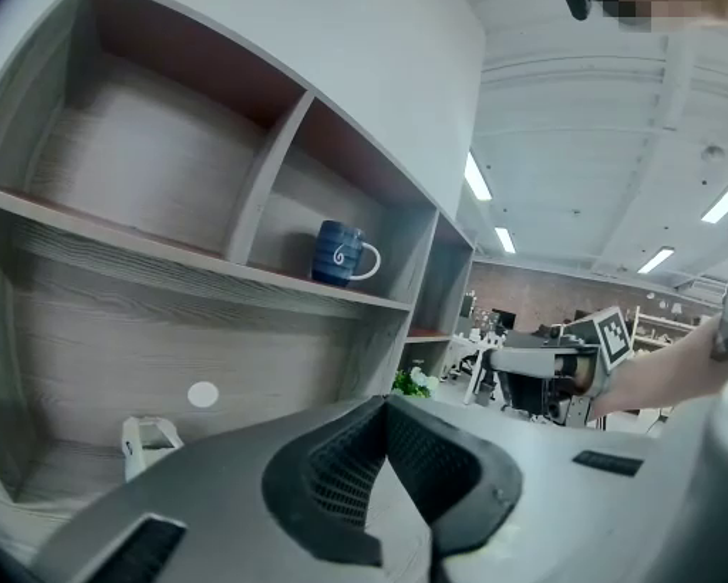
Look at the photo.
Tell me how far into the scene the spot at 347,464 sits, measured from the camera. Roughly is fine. 3 inches, roughly.
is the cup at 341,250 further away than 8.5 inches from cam Yes.
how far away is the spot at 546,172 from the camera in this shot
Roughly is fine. About 70 inches.
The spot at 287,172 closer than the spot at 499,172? Yes.
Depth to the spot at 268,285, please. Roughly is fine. About 13 inches.
